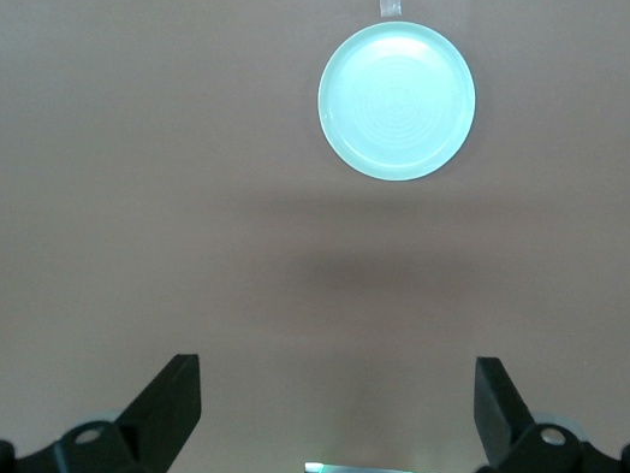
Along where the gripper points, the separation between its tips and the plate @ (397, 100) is 40.4cm.
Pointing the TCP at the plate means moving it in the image up.
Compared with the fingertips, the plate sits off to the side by 4.4cm to the right.
